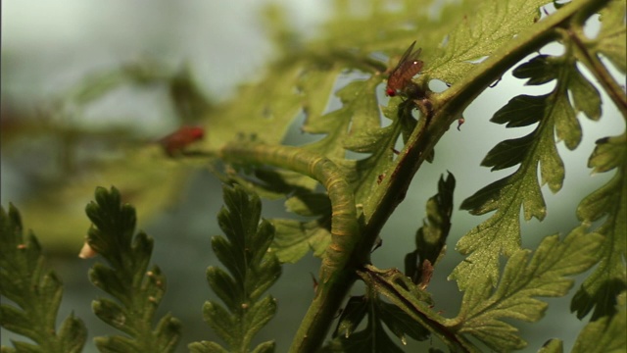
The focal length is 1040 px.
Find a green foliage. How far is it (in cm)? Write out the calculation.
Position in the image: (527, 160)
Opposite edges: (464, 287), (574, 56)
Apparent size = √((574 - 464)² + (287 - 56)²) = 256 px
Actual size ≈ 1.3 cm
Depth = focal length · actual size / apparent size = 1040 · 1.3 / 256 = 5.3 cm
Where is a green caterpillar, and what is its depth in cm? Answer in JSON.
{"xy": [322, 176], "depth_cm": 5.7}
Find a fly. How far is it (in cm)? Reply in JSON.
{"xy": [405, 73], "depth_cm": 5.6}
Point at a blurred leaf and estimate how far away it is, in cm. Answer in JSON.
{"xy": [609, 229], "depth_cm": 5.0}
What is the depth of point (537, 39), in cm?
5.2
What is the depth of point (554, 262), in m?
0.049
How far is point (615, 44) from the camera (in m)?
0.050
